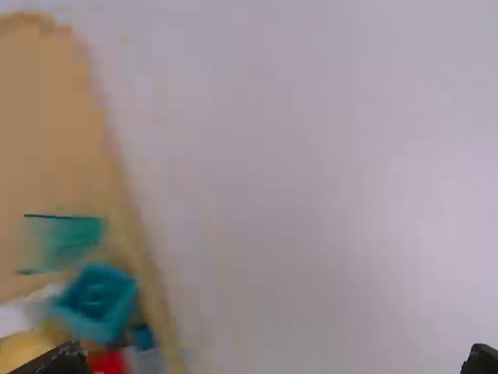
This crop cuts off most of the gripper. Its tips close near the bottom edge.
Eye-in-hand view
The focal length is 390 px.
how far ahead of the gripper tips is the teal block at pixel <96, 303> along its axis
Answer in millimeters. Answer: about 98 mm
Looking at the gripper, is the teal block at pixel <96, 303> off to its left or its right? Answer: left
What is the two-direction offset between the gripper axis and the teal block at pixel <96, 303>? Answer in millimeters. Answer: left by 95 mm; down by 57 mm
